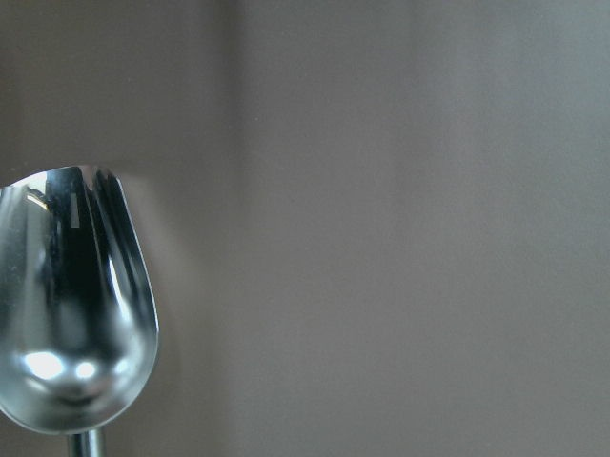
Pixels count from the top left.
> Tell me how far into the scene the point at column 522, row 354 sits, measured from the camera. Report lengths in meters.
About 0.284 metres
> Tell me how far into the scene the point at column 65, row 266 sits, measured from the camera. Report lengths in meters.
About 0.249 metres
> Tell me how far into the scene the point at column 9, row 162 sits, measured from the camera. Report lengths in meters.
About 0.262 metres
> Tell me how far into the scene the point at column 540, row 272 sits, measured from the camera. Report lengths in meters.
About 0.280 metres
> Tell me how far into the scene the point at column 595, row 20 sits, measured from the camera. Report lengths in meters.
About 0.269 metres
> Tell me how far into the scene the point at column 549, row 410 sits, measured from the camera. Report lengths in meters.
About 0.288 metres
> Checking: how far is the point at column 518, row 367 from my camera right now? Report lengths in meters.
About 0.285 metres
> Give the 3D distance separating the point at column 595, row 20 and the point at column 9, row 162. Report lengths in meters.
About 0.366 metres
